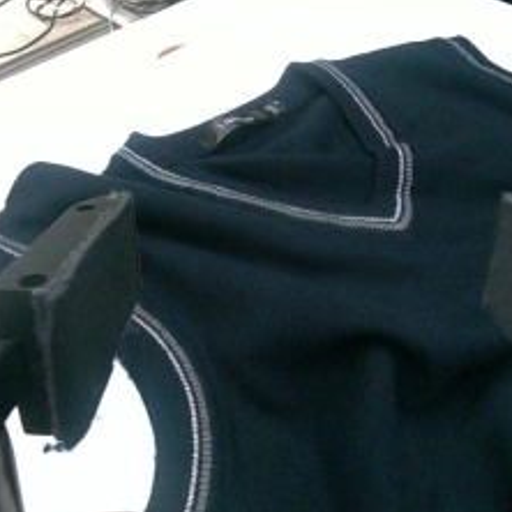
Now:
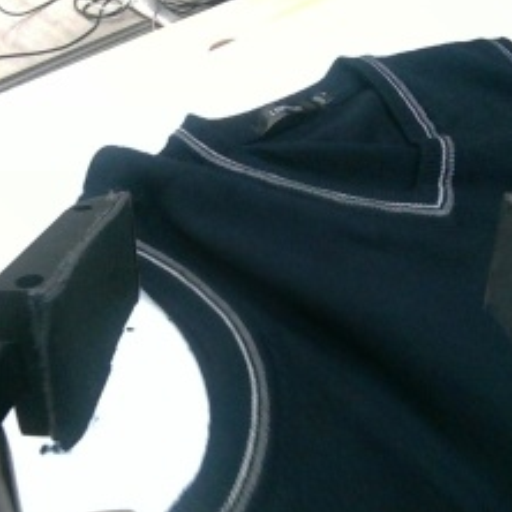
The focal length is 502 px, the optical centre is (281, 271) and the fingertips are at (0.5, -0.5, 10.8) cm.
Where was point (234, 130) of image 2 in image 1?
[181, 145]
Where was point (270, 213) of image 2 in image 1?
[221, 233]
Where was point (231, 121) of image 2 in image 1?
[178, 136]
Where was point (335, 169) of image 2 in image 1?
[289, 182]
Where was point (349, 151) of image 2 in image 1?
[303, 162]
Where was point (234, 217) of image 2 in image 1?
[181, 239]
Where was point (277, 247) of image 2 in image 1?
[228, 269]
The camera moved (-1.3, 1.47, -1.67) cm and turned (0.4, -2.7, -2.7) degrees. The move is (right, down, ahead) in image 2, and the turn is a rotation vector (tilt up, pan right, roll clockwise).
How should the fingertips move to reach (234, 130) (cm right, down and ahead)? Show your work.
Same point in image 1: (181, 145)
Lens distortion: small
Corrected for the turn = (181, 145) rotated by (-0.4, 2.7, 2.7) degrees = (211, 146)
Disparity in x = 211 - 234 = -23 px
Pixels from centre = 211 - 281 = -70 px
Depth = (focal length · move right - pixels from centre · move ahead) / disparity = (502 · (-1.3) - (-70) · (-1.67)) / (-23) = (-652.6 - 116.9) / (-23) = -769.5 / (-23) = 33.5 cm
Right of the camera = (x - centre x) · depth / focal length = (234 - 281) · 33.5 / 502 = -3.1 cm
Down from the camera = (y - centre y) · depth / focal length = (130 - 271) · 33.5 / 502 = -9.4 cm
From the fingertips = (right, down, depth) - fingertips = (-3.1, -9.4, 33.5) - (0.5, -0.5, 10.8) = (-3.6, -8.9, 22.7) cm
Between the fingers? no
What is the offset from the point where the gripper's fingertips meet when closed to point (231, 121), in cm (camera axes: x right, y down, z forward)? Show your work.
Same point in image 1: (178, 136)
Lens distortion: small
Corrected for the turn = (178, 136) rotated by (-0.4, 2.7, 2.7) degrees = (209, 137)
Disparity in x = 209 - 231 = -22 px
Pixels from centre = 209 - 281 = -72 px
Depth = (focal length · move right - pixels from centre · move ahead) / disparity = (502 · (-1.3) - (-72) · (-1.67)) / (-22) = (-652.6 - 120.24) / (-22) = -772.84 / (-22) = 35.1 cm
Right of the camera = (x - centre x) · depth / focal length = (231 - 281) · 35.1 / 502 = -3.5 cm
Down from the camera = (y - centre y) · depth / focal length = (121 - 271) · 35.1 / 502 = -10.5 cm
From the fingertips = (right, down, depth) - fingertips = (-3.5, -10.5, 35.1) - (0.5, -0.5, 10.8) = (-4.0, -10.0, 24.3) cm
Between the fingers? no
